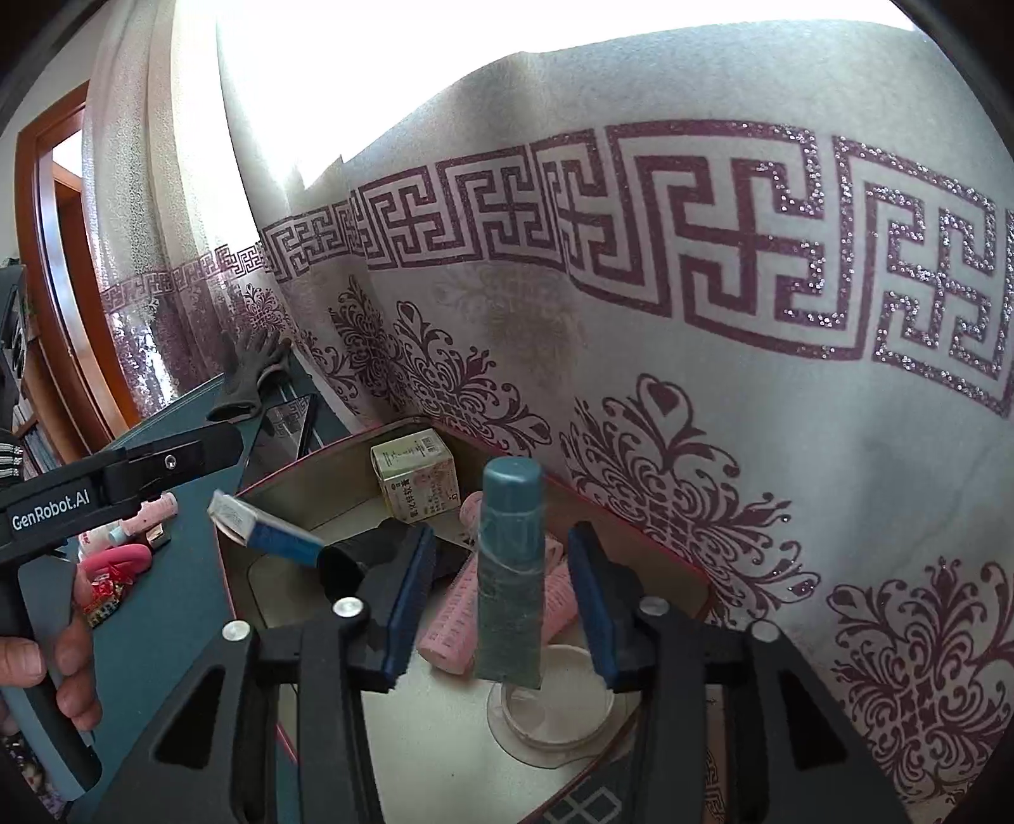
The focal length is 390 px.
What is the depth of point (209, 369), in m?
0.597
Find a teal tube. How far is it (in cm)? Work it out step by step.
Pixel: (510, 570)
Opposite edges: (477, 572), (545, 573)
Size in pixels = √((545 − 477)² + (573 − 572)²) = 68 px
Actual size ≈ 1.9 cm
Distance from the camera = focal length × actual size ÷ size in pixels = 390 × 1.9 ÷ 68 = 10.9 cm
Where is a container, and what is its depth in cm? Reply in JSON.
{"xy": [634, 545], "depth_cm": 17.6}
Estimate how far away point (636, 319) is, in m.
0.098
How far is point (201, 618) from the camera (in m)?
0.206
